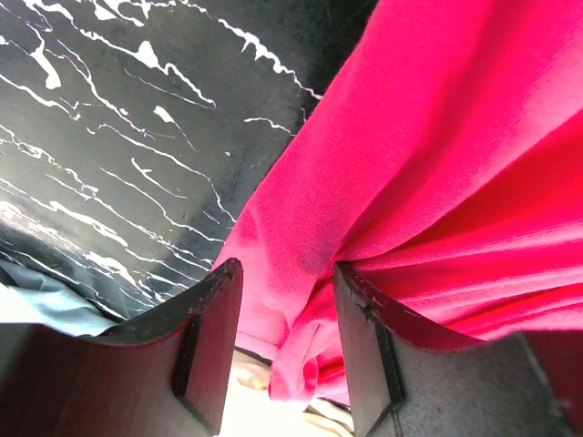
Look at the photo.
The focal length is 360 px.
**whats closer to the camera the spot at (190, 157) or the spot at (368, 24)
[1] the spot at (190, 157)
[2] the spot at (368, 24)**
[2]

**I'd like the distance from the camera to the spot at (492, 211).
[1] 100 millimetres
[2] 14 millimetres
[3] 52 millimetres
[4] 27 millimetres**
[1]

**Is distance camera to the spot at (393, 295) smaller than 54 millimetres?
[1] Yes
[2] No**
[2]

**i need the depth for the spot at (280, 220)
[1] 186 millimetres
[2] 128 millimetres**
[2]

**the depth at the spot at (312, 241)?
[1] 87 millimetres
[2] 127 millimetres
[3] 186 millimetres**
[2]

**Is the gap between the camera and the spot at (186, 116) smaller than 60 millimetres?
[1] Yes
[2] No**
[2]

